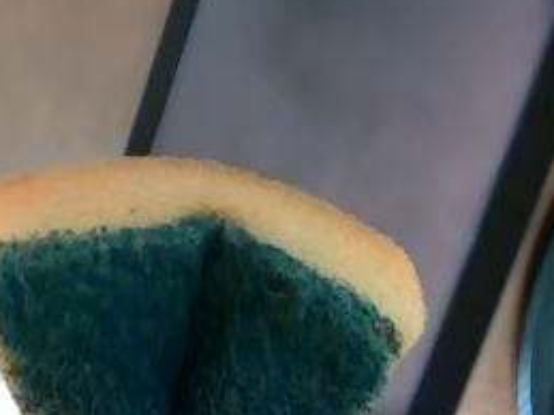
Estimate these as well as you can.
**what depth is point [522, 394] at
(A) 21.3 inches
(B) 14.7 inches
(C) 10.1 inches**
(B)

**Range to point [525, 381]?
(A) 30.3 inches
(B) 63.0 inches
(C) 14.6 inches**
(C)

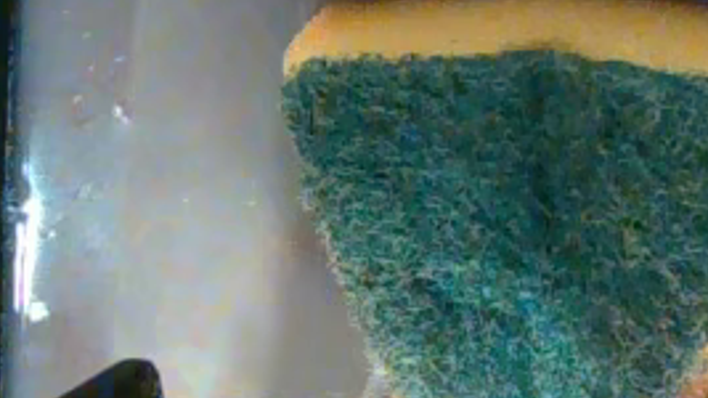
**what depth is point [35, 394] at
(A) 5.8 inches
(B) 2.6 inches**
(A)

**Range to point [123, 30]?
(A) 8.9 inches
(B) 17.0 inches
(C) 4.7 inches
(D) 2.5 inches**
(C)

